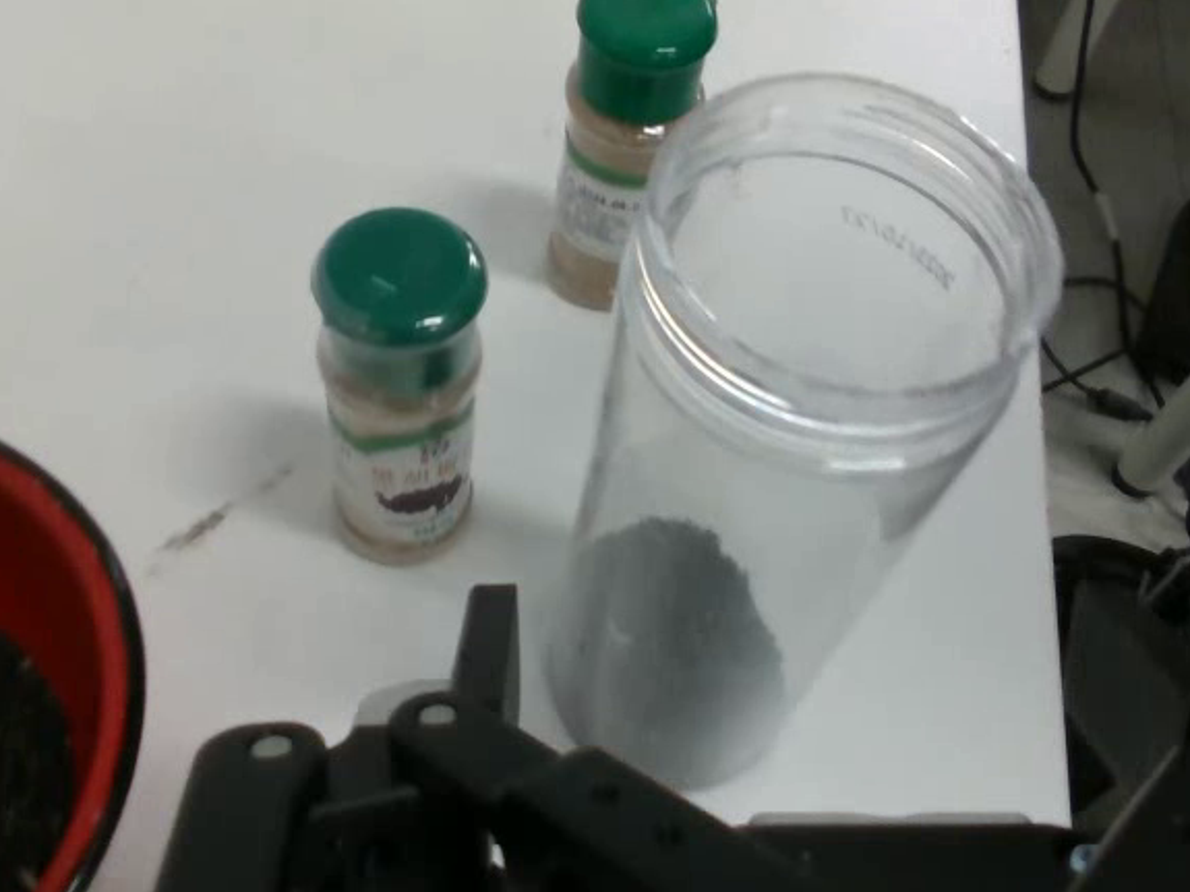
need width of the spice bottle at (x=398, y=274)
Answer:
Around 1.3 inches, I'd say.
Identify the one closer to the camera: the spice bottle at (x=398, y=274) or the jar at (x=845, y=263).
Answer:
It looks like the jar is nearer.
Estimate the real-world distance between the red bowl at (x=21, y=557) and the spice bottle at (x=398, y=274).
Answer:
They're about 4.4 inches apart.
